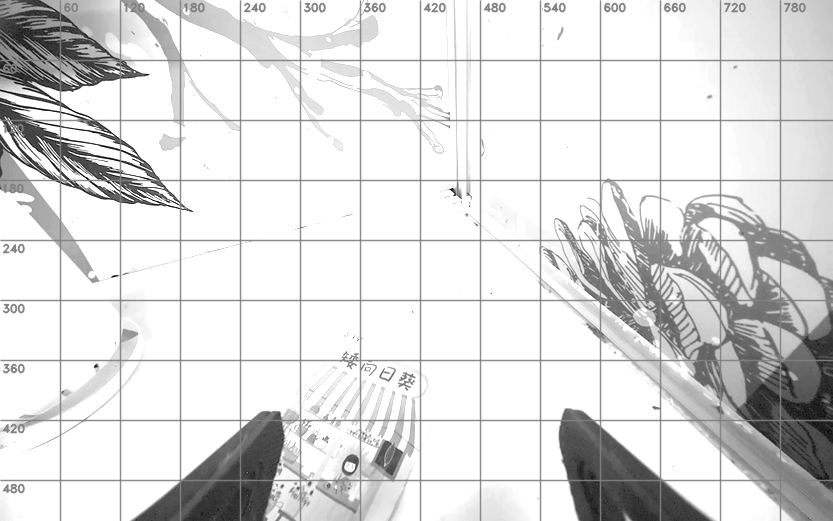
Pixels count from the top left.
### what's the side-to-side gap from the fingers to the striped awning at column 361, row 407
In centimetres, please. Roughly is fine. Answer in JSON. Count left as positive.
{"left_cm": 4}

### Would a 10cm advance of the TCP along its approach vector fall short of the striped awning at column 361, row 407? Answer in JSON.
{"result": false}

